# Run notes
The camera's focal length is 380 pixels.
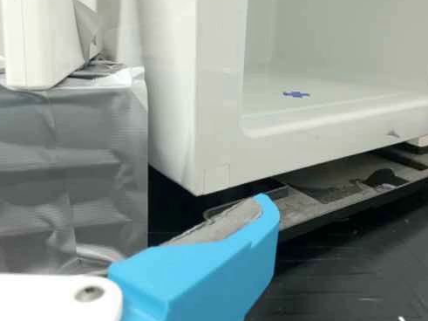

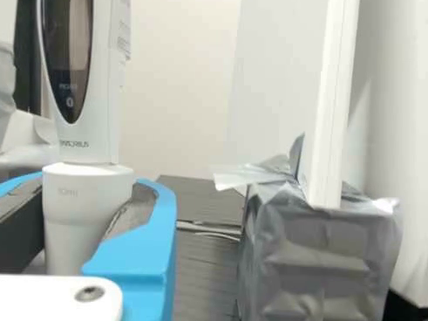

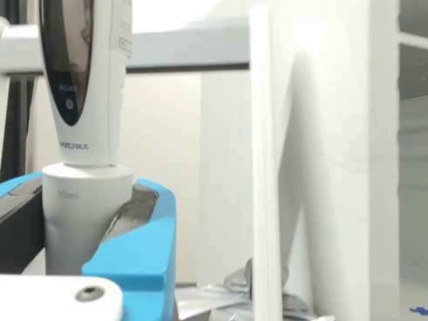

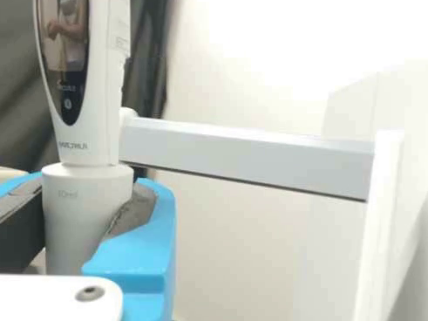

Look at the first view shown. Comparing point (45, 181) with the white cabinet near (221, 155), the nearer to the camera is point (45, 181).
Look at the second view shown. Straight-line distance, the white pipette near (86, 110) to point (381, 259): 22.4 centimeters.
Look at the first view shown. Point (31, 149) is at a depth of 19.1 centimeters.
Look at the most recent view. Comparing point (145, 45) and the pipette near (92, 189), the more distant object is point (145, 45).
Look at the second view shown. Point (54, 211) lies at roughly 11.1 centimeters from the camera.
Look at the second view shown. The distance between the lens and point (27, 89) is 117.8 centimeters.
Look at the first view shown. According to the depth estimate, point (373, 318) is 20.5 centimeters from the camera.
